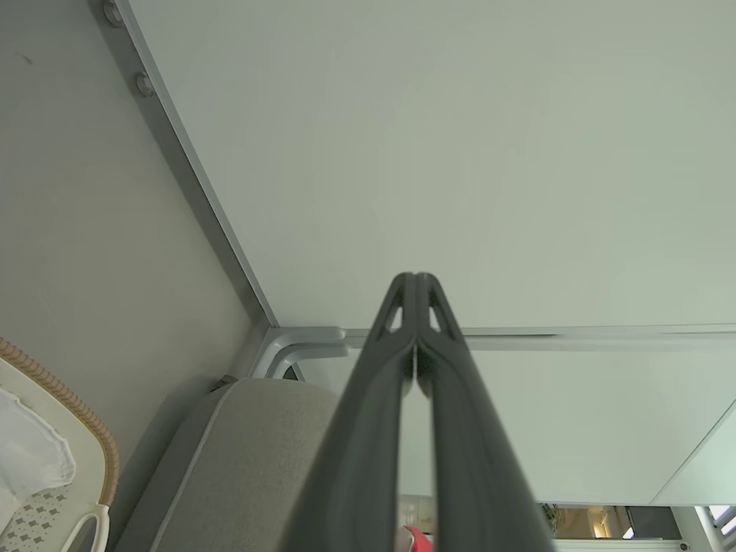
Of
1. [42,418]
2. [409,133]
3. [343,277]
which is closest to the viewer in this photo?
[42,418]

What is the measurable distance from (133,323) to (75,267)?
12.6 cm

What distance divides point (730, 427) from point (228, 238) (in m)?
1.328

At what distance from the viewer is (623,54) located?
0.487 meters

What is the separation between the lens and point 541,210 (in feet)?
2.097

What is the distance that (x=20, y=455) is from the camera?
38.9 cm

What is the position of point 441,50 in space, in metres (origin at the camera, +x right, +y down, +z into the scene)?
(0.104, -0.321, 0.528)

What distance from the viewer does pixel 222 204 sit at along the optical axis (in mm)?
731

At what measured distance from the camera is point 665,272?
0.667 metres

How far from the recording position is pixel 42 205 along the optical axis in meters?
0.523

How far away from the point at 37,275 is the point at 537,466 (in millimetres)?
1294

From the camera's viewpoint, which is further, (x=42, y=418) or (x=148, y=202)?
(x=148, y=202)

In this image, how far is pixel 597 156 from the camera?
0.571 m

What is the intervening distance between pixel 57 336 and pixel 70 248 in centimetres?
12.5

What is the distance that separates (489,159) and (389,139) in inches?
6.59

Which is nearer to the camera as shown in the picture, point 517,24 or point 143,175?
point 517,24

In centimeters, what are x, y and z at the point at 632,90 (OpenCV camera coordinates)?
(38.6, -27.4, 50.9)

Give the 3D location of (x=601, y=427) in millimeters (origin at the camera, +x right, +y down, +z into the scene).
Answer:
(653, 424, 960)

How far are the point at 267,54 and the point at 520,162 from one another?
1.385ft

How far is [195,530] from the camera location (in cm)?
53.3

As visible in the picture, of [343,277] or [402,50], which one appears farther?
[343,277]

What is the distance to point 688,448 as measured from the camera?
962 millimetres

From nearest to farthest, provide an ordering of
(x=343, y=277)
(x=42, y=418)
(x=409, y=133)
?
(x=42, y=418) → (x=409, y=133) → (x=343, y=277)
